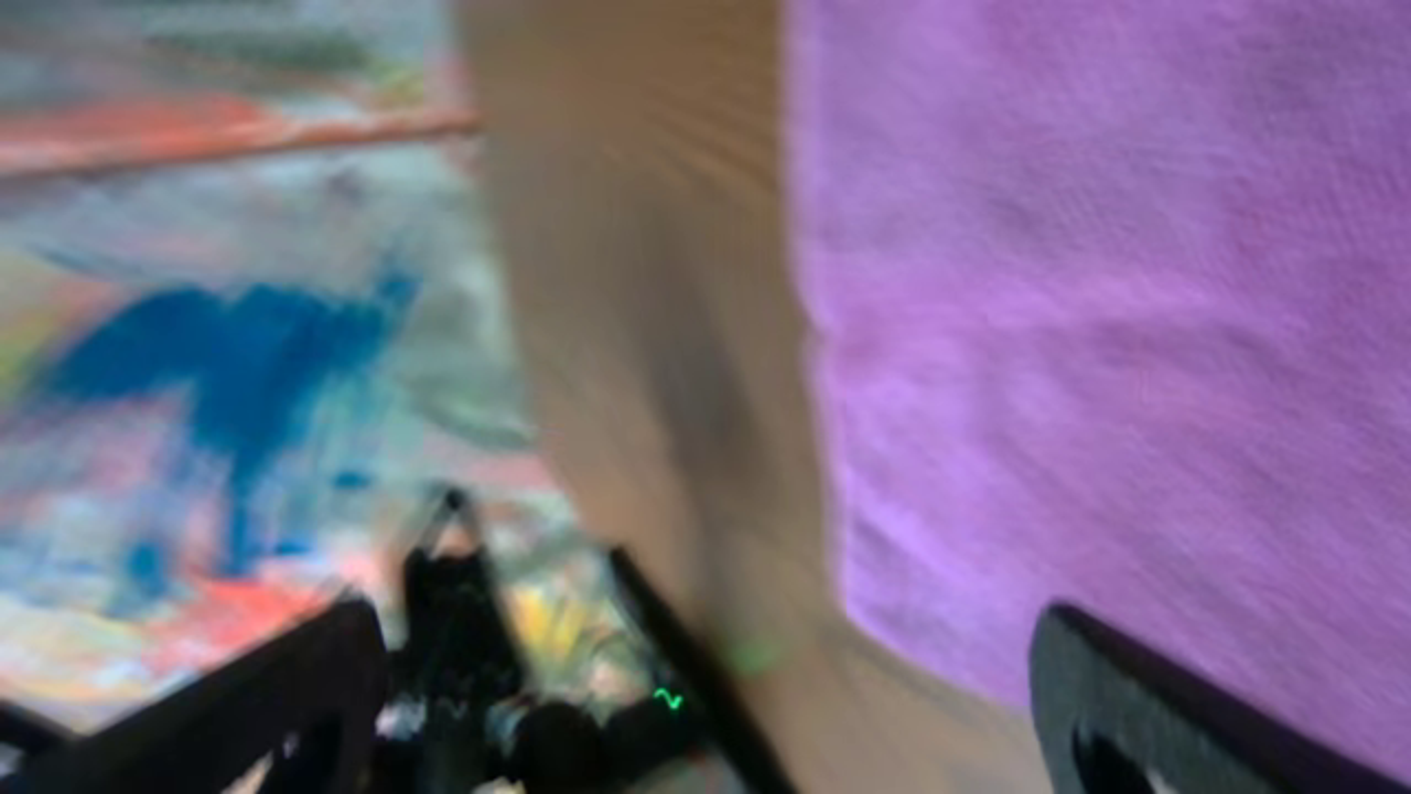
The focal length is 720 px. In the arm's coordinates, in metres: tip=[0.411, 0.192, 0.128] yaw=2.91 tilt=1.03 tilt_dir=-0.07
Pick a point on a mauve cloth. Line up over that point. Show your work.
Mauve cloth: at (1099, 177)
Where the gripper would land: (1239, 382)
Gap right in the image ≈ -0.043 m
Gap up in the image ≈ 0.034 m
Image right, in the arm's axes = (cos(yaw), sin(yaw)) = (cos(2.91), sin(2.91)) = (-0.973, 0.230)
Image up, in the arm's axes = (-sin(yaw), cos(yaw)) = (-0.230, -0.973)
Move = gap right × image right + gap up × image up = -0.043 × (-0.973, 0.230) + 0.034 × (-0.230, -0.973) = (0.034, -0.043) m
Goal = tip + move = (0.411, 0.192) + (0.034, -0.043) = (0.445, 0.149) m
Length of the move = √(0.034² + (-0.043)²) = 0.055 m
Lined up to begin with (within 0.02 m)? 0.055 ≥ 0.02, so no
